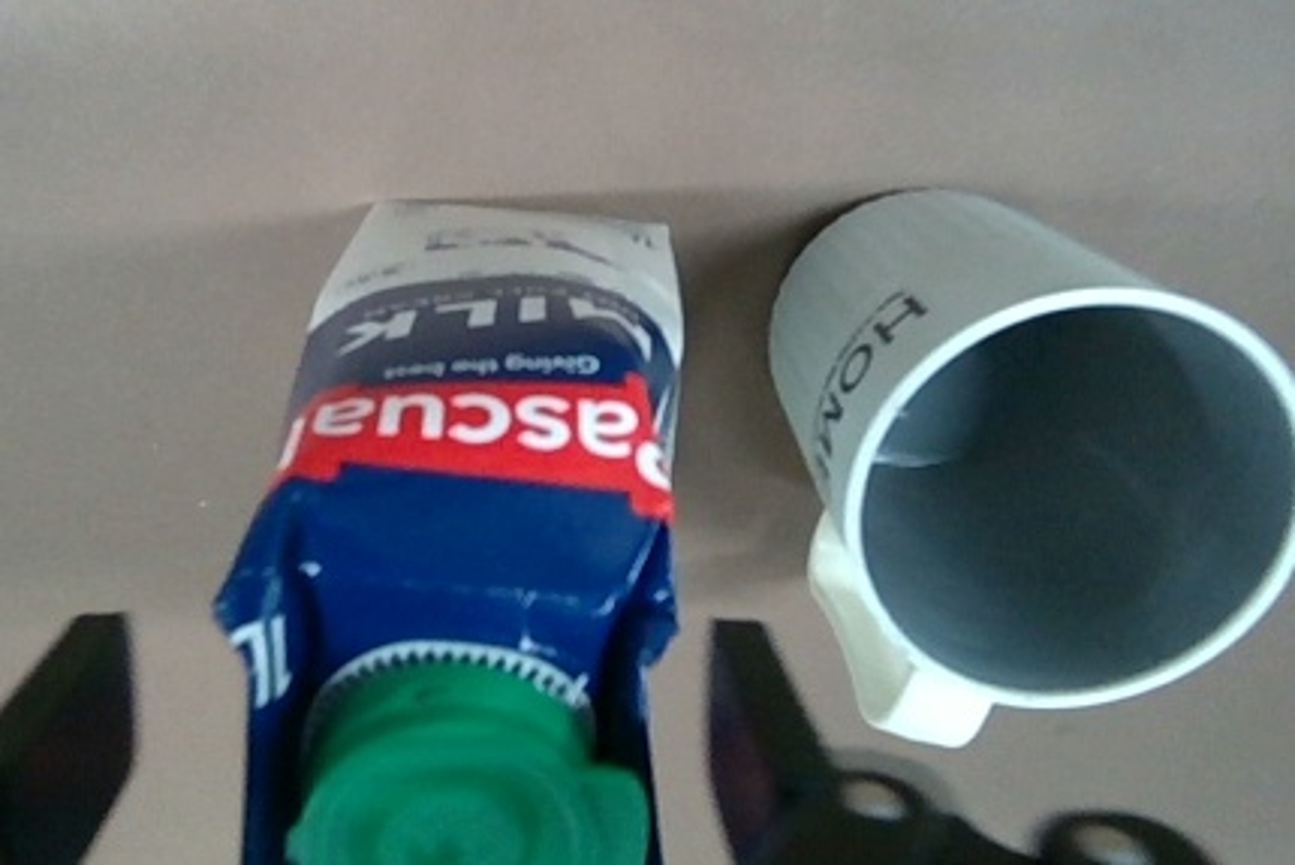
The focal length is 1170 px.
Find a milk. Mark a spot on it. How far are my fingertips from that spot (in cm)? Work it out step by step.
Where the fingertips would meet: at (418, 704), depth ≈ 16.4 cm
Milk: at (477, 550), depth ≈ 11.8 cm
Ahead = object depth - fingertip depth = 11.8 - 16.4 = -4.6 cm
Right of the fingertips ≈ 0.9 cm
Down from the fingertips ≈ -3.3 cm
Straight-line distance = √(ahead² + right² + down²) = √((-4.6)² + 0.9² + (-3.3)²) = 5.7 cm
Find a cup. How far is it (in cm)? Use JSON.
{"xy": [1070, 447], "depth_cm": 27.6}
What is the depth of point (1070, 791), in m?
0.331
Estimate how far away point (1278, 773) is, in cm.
32.6
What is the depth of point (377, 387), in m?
0.146
